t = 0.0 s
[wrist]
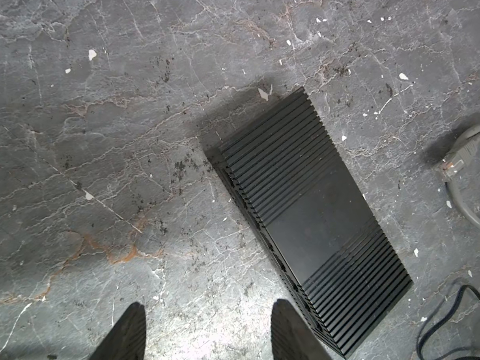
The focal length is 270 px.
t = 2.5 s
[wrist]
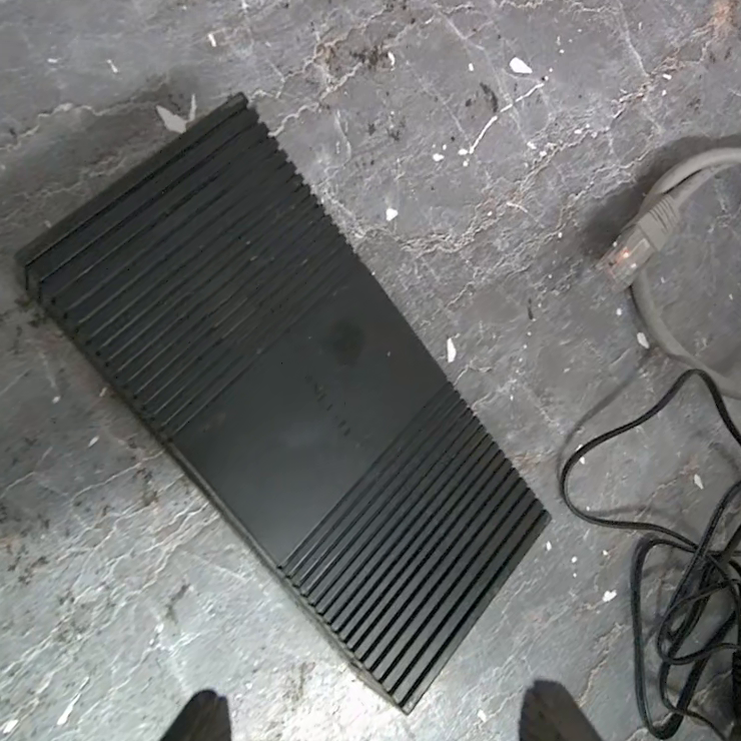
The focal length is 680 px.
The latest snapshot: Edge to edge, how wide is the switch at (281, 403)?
0.067 meters
